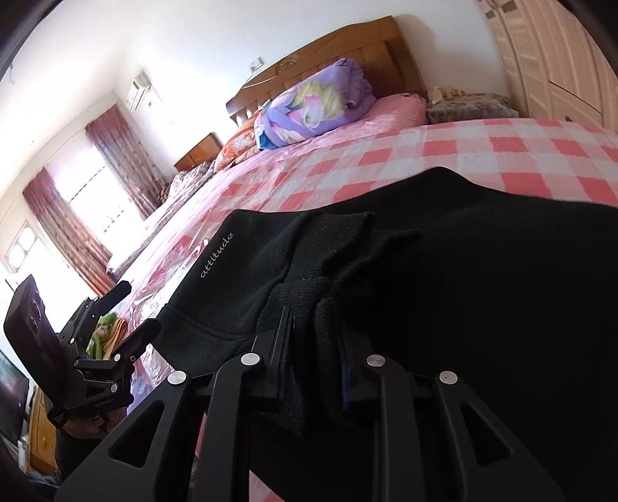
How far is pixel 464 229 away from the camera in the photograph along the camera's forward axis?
15.9 centimetres

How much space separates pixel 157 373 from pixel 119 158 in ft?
15.106

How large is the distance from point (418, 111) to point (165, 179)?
4.381m

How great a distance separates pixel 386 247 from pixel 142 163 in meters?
4.801

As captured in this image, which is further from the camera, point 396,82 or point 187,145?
point 187,145

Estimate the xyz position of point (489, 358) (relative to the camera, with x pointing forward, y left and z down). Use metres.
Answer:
(0.100, -0.103, 0.059)

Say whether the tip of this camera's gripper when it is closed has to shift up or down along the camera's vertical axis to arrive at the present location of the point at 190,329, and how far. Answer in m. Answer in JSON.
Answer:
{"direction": "down", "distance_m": 0.034}

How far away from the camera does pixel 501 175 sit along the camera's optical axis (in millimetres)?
197

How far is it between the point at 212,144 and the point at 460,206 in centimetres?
316.1

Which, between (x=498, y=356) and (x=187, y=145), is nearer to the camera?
(x=498, y=356)

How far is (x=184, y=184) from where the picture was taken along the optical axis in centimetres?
288.2

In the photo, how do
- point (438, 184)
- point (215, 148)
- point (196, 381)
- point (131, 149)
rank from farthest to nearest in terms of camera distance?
1. point (131, 149)
2. point (215, 148)
3. point (438, 184)
4. point (196, 381)

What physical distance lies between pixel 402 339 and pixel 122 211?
4.676 meters

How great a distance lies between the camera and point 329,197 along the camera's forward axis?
0.343m

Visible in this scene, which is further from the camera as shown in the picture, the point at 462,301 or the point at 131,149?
the point at 131,149

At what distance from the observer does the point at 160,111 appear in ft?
8.249

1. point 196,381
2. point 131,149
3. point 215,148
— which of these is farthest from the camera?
point 131,149

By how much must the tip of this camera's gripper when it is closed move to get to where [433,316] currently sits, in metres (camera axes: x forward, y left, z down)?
(0.006, -0.077, 0.002)

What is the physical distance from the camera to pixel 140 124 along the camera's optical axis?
2908mm

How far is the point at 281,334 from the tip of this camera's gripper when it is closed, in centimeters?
4.1

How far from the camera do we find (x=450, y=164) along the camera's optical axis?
256 millimetres

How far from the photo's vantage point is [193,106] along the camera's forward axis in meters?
2.241

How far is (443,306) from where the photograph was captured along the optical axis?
0.136 meters

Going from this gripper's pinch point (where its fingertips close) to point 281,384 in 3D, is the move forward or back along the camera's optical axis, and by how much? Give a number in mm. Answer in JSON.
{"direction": "back", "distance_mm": 62}

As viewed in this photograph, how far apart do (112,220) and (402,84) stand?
14.890ft

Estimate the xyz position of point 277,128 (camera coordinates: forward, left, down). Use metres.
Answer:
(1.223, 0.192, -0.737)

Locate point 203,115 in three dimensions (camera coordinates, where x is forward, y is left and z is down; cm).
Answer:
(230.6, 129.5, -170.4)
